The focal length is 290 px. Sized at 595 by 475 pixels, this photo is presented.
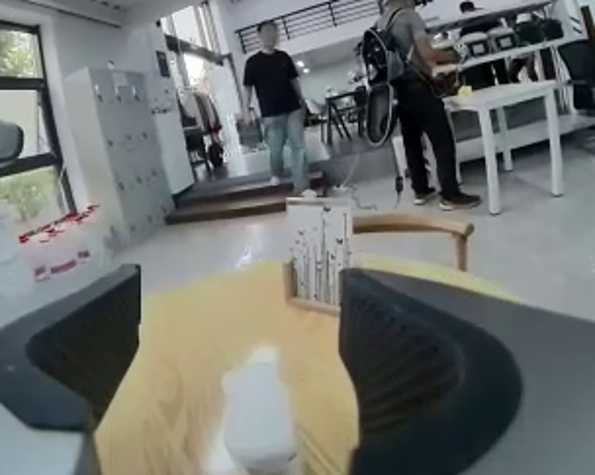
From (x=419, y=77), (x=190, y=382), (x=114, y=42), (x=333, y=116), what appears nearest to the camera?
(x=190, y=382)

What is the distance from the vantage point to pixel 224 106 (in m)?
4.79

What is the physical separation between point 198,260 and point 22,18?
3053 mm

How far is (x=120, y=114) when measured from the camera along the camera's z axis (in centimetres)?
249.5

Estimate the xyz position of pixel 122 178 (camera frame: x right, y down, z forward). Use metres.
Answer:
(-1.735, -0.495, 2.590)

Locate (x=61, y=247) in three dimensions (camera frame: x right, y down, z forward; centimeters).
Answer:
(-176.9, 20.8, 190.2)

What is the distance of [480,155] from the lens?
265.9 cm

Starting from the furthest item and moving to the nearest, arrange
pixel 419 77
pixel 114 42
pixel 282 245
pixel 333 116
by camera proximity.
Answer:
pixel 333 116, pixel 114 42, pixel 282 245, pixel 419 77

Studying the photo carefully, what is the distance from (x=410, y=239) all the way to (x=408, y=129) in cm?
83.6

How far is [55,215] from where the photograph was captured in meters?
2.54

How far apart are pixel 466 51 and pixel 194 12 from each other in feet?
14.73

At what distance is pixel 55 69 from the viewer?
2.02m

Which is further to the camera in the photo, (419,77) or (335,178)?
(335,178)

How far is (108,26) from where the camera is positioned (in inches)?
102.15

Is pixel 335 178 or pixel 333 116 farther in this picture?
pixel 333 116

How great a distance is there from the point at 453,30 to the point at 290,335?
3233 mm

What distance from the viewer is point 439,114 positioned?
1.90 metres

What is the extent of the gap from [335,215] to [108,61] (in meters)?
3.90

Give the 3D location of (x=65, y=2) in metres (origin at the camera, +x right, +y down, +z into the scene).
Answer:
(-2.445, -2.326, 1.798)

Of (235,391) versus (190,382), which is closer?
(235,391)

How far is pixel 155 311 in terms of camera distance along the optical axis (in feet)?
1.49

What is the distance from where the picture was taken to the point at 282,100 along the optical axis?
2539mm

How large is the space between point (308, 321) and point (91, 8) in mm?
4007
